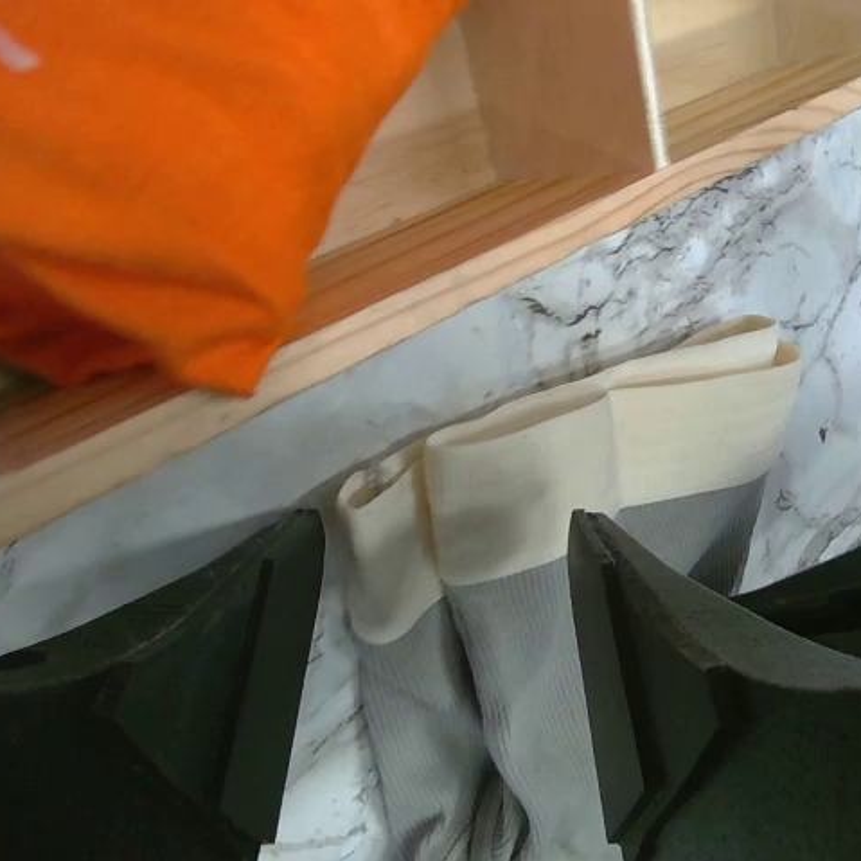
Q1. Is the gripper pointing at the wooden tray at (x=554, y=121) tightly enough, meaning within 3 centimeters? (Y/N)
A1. N.

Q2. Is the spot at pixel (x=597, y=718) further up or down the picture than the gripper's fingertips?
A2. Down.

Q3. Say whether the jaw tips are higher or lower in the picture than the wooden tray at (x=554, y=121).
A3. Lower.

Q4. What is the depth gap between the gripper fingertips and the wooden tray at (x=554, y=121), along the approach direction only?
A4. Approximately 5.2 centimeters.

